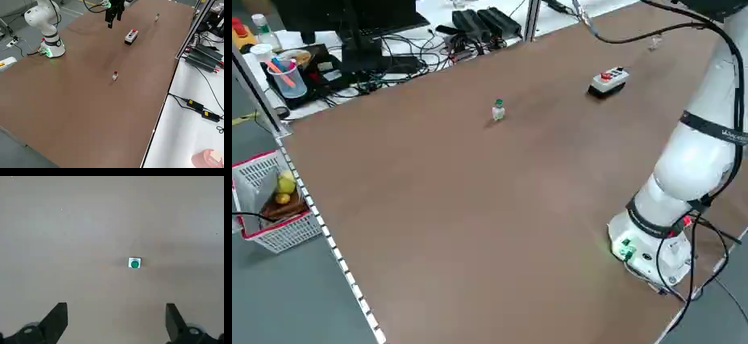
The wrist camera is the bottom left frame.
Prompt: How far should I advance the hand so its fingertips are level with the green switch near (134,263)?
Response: About 36 cm.

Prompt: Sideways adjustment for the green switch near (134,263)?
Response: Right by 3 cm.

